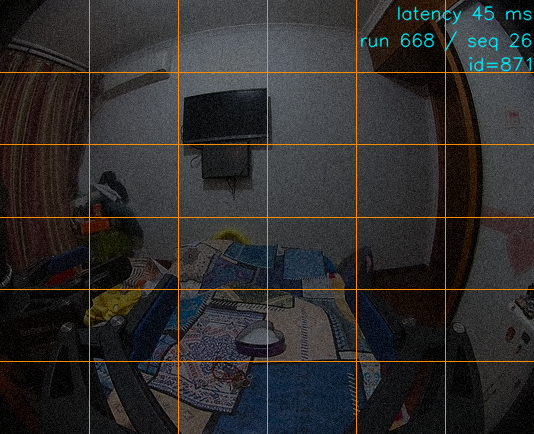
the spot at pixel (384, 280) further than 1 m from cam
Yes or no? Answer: Yes
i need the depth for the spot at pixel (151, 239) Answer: About 1.82 m from the camera.
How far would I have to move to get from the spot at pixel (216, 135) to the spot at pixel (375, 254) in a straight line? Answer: ~1.79 m
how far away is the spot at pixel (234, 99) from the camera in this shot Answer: Roughly 1.48 m from the viewpoint.
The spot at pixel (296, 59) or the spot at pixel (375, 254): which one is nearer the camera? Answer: The spot at pixel (296, 59) is the nearer one.
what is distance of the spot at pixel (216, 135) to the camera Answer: Its depth is about 1.54 m.
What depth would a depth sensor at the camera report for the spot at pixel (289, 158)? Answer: 1.62 m.
